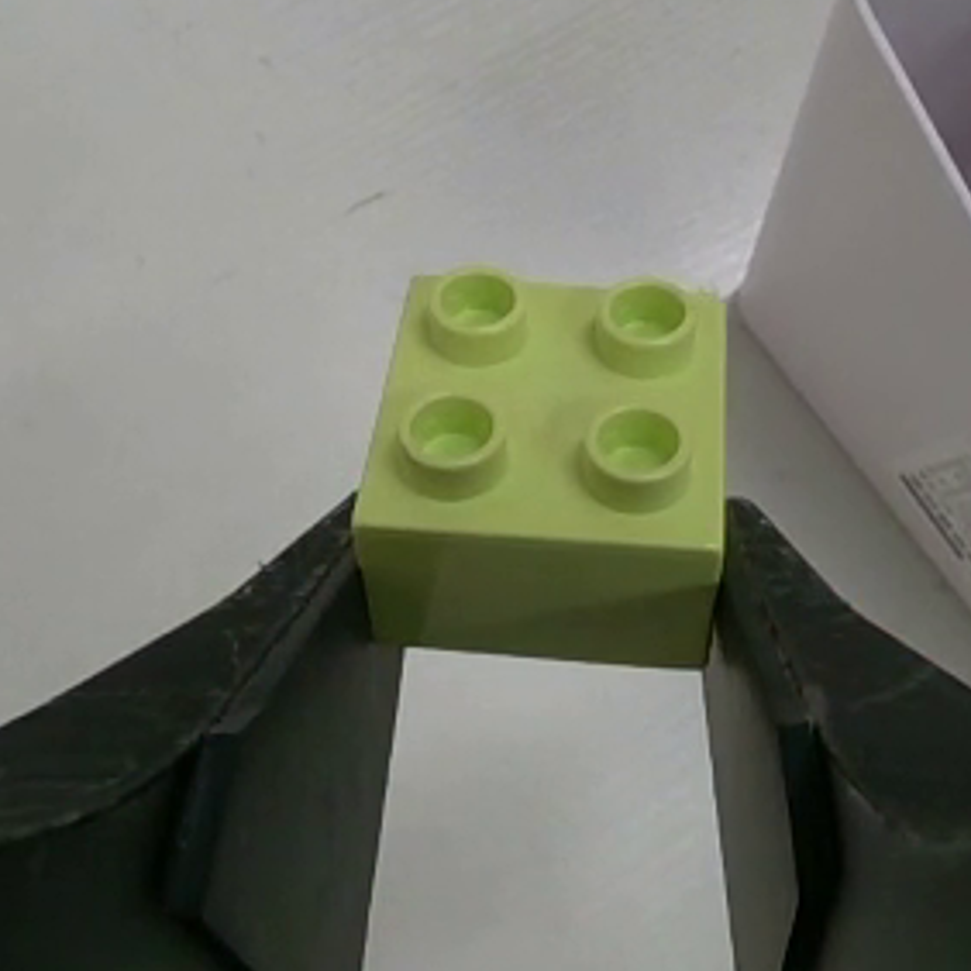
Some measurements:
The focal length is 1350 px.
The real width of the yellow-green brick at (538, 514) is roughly 1.2 inches.
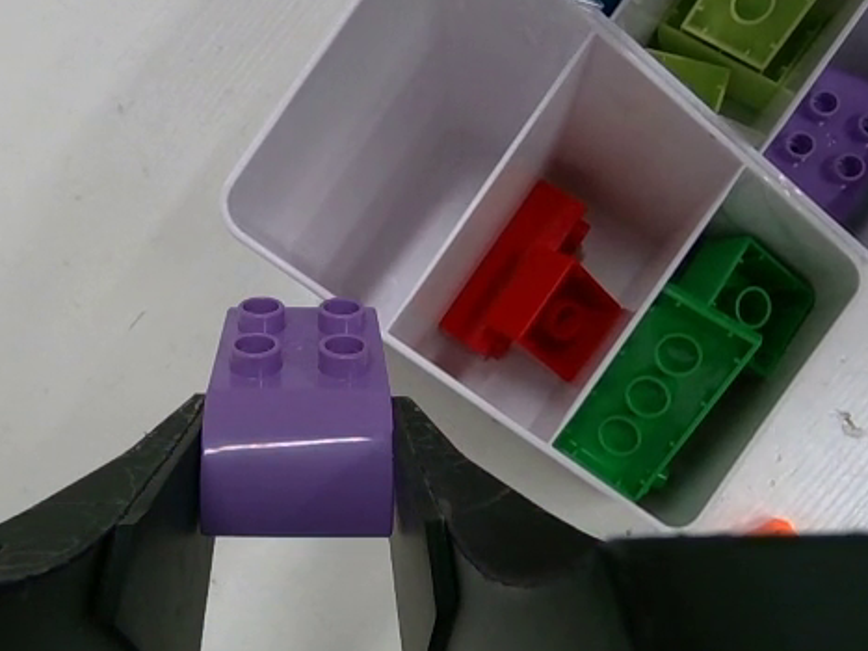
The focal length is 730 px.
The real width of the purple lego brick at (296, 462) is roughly 1.3 inches.
